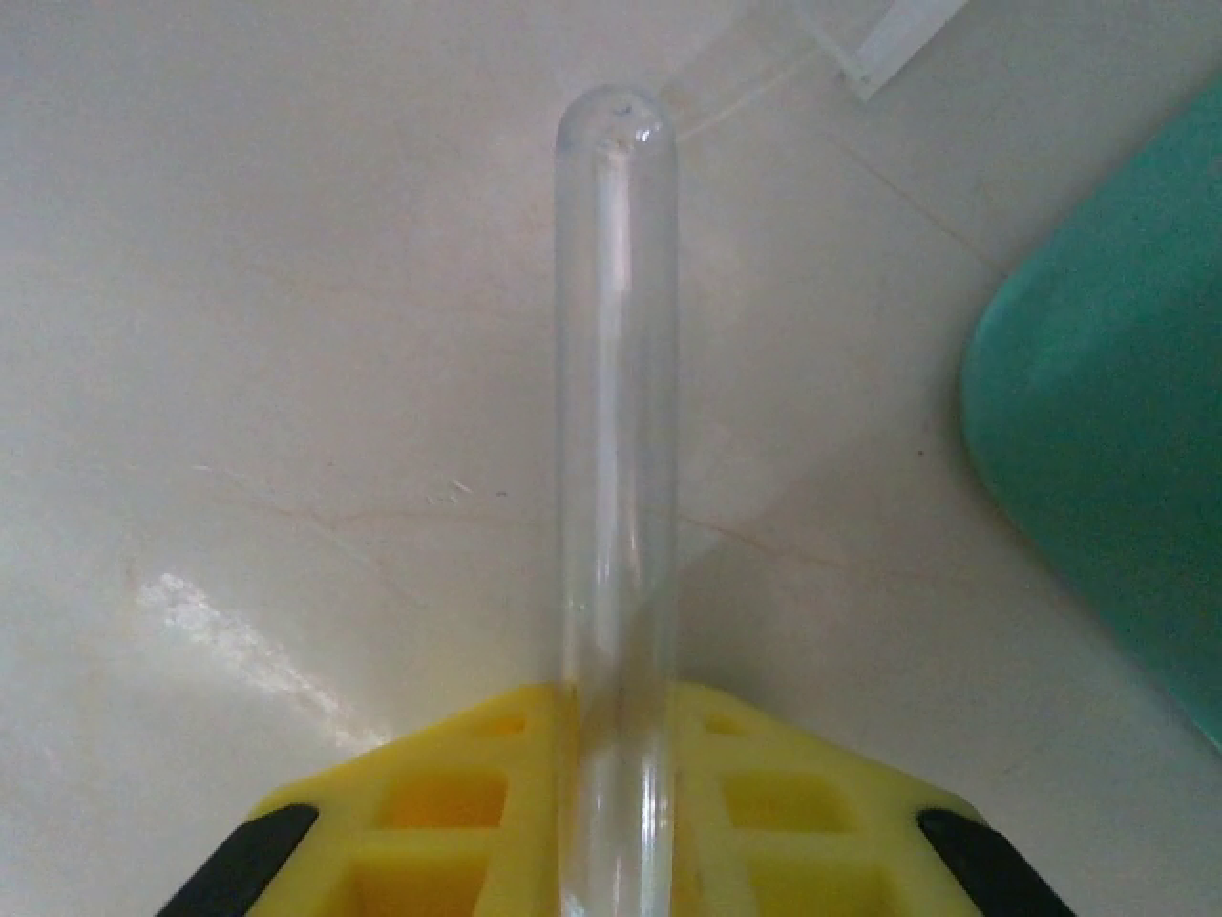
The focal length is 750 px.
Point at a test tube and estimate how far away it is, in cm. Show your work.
Pixel: (617, 163)
Edges: (560, 502), (674, 502)
Span in the image = 674 − 560 = 114 px
Actual span ≈ 1.4 cm
Depth = focal length × actual span / span in the image = 750 × 1.4 / 114 = 9.2 cm
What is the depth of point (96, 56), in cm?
8.5
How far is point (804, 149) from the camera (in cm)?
8.9
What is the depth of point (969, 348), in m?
0.090
